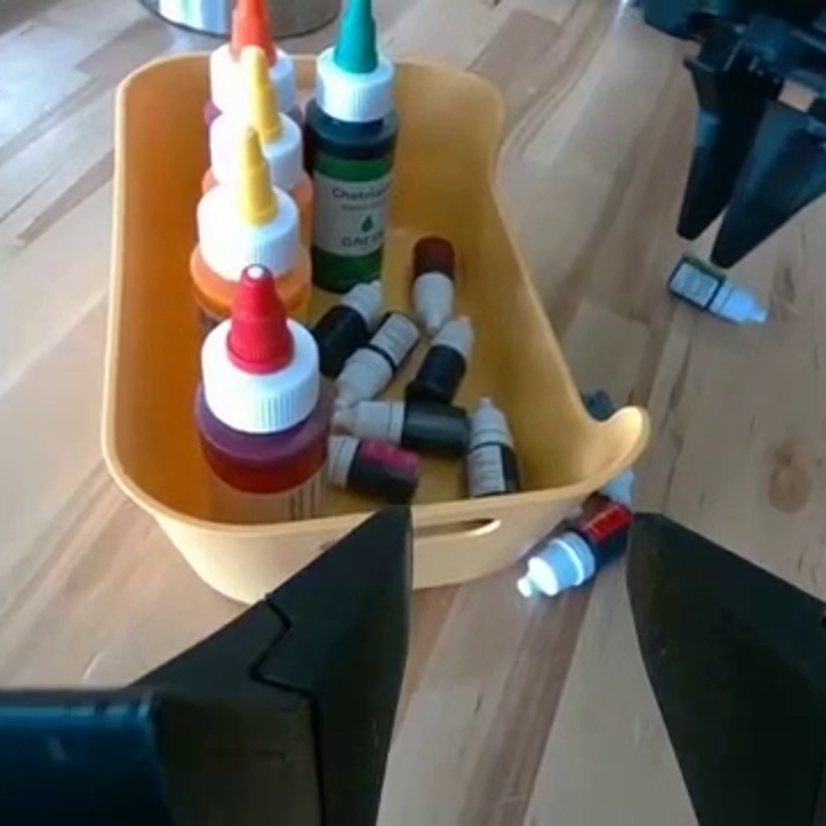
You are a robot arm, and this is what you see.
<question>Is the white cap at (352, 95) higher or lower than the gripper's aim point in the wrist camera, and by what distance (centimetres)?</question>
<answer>up by 7.3</answer>
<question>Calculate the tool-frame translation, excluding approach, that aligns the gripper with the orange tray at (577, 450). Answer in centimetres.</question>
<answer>right by 2.4 / down by 3.3</answer>
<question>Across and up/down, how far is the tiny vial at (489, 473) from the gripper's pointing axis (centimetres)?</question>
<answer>left by 0.2 / down by 5.1</answer>
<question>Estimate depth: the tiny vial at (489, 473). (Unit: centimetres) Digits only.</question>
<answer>25.8</answer>
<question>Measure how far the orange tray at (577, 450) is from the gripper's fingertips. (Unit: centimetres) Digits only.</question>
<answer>12.5</answer>
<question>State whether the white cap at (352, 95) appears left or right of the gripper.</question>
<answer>left</answer>
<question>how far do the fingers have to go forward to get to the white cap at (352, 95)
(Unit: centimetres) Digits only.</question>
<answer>17.4</answer>
